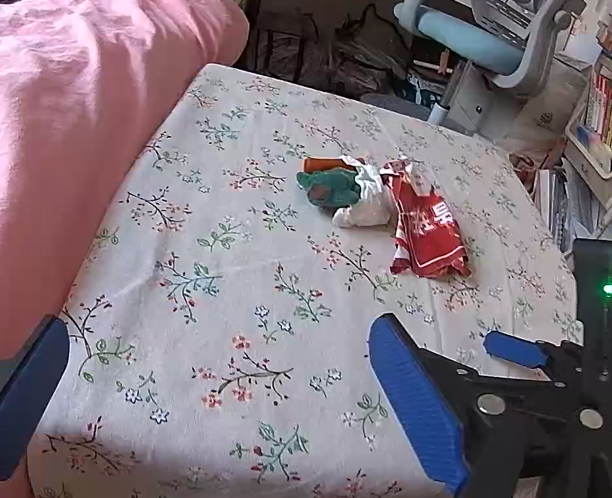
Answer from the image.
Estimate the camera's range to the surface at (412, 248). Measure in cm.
35 cm
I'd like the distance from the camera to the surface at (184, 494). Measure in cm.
20 cm
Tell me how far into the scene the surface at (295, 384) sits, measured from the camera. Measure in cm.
23 cm
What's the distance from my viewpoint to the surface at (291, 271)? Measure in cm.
30 cm
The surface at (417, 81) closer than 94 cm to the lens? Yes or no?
no
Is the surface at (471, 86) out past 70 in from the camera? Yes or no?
no
